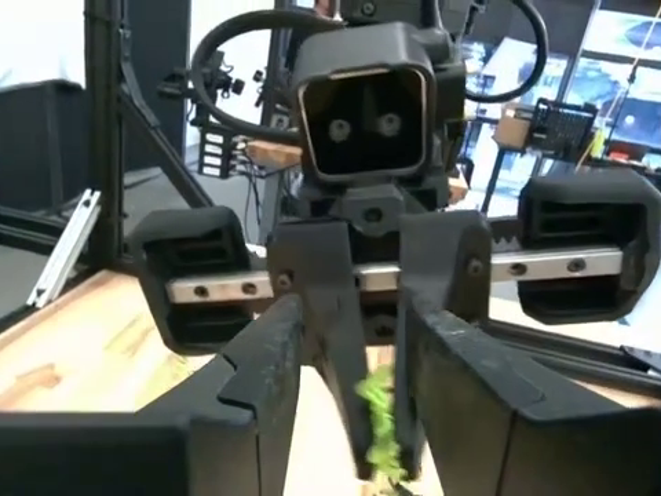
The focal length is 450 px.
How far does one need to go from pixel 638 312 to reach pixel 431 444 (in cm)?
329.7

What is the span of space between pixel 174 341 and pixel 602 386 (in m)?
0.529

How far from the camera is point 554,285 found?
17.7 centimetres

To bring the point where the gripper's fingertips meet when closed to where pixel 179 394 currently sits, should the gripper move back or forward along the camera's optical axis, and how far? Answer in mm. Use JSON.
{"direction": "back", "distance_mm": 48}

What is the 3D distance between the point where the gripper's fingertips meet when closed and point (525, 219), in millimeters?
86

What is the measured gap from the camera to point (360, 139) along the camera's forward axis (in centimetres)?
16.5

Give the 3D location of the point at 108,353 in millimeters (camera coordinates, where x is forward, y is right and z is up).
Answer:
(437, -221, -104)

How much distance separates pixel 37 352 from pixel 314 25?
0.409m

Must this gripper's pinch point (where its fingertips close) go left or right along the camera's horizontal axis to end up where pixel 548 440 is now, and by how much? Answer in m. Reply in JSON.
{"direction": "right", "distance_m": 0.018}

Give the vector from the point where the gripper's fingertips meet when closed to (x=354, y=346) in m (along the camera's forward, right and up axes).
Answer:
(0.016, -0.001, -0.010)

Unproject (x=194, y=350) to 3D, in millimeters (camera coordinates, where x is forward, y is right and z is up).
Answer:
(188, -58, -43)

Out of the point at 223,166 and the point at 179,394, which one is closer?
the point at 179,394

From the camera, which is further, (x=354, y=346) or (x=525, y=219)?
(x=525, y=219)

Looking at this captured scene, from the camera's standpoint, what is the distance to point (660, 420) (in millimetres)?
40

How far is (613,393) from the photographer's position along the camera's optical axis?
0.519 m

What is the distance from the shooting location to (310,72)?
151mm

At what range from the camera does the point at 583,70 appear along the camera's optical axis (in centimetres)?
377.8

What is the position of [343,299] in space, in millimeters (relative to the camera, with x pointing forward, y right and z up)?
(140, 4, -16)

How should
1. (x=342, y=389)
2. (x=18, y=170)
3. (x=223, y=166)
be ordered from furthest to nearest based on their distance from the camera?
(x=18, y=170)
(x=223, y=166)
(x=342, y=389)

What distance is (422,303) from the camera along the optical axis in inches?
4.00

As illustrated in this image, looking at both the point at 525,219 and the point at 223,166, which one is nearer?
the point at 525,219

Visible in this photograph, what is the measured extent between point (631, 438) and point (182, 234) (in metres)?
0.150

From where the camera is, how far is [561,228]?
0.161 metres

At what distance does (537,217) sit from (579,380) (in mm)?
467

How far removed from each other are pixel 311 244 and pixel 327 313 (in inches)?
0.97

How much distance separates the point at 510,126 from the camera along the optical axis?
3.608 meters

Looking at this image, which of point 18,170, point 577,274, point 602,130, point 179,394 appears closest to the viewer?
point 179,394
